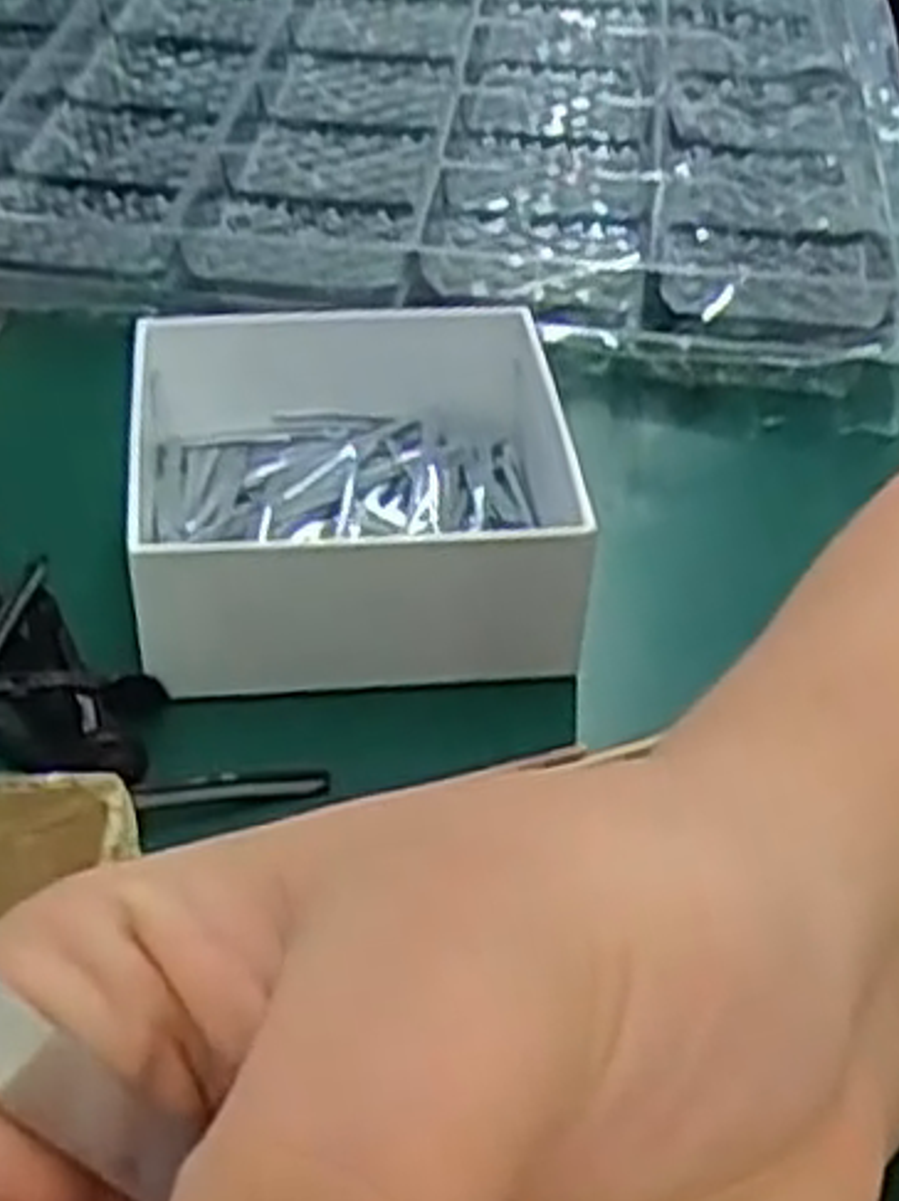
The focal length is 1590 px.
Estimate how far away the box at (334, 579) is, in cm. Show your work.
Endpoints: (126, 507), (593, 507)
Actual size ≈ 11.6 cm
Size in pixels = 593 − 126 = 467 px
Depth = focal length × actual size / size in pixels = 1590 × 11.6 / 467 = 39.5 cm
